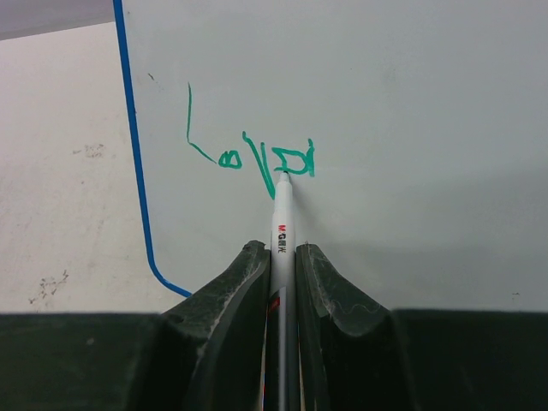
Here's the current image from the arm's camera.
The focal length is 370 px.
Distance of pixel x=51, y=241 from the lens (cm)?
34.7 centimetres.
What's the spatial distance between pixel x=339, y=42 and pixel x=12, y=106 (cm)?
45.6 centimetres.
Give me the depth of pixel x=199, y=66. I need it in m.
0.185 metres.
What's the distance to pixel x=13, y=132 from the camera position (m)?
0.430 metres.
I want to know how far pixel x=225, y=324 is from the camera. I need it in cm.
6.8 centimetres.
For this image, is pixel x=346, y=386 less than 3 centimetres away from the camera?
Nope.
